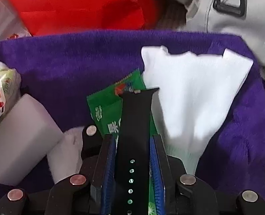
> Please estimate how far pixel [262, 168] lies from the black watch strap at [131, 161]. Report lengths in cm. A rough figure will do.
10
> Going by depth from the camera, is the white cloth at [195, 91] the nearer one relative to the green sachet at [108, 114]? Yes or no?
Yes
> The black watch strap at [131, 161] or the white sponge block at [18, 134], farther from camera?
white sponge block
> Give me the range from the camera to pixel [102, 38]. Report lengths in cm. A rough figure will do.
22
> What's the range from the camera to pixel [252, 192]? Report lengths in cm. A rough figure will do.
7
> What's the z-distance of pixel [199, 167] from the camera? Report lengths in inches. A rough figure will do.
6
